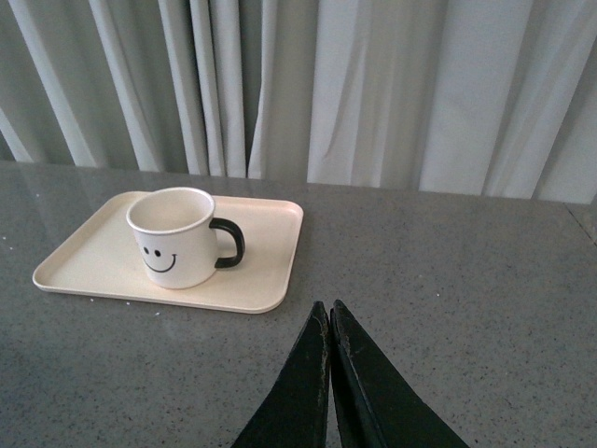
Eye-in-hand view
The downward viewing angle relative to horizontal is 33°.
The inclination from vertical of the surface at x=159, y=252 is 5°.
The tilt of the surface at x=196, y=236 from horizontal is 85°.
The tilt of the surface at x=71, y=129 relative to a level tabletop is 84°.
